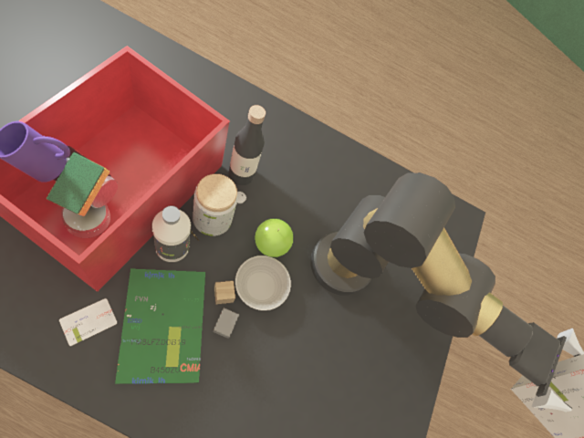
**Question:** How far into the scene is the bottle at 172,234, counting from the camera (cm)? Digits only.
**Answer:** 76.4

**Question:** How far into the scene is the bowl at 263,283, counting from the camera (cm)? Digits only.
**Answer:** 89.5

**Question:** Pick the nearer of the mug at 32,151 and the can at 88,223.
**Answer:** mug

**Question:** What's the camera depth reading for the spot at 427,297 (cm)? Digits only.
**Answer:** 77.2

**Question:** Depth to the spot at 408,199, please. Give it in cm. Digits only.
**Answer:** 66.6

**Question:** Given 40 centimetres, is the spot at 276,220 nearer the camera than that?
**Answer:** no

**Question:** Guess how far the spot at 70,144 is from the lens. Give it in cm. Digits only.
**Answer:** 88.8

